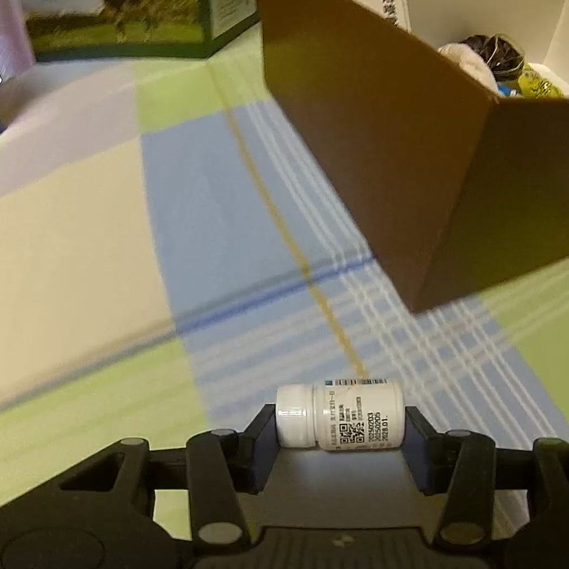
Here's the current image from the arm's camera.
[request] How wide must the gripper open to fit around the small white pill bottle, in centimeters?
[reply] 2.6
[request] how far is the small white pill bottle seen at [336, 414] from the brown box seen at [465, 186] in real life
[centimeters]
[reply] 8.9
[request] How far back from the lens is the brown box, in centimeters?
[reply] 12.8
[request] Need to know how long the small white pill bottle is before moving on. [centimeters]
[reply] 4.5
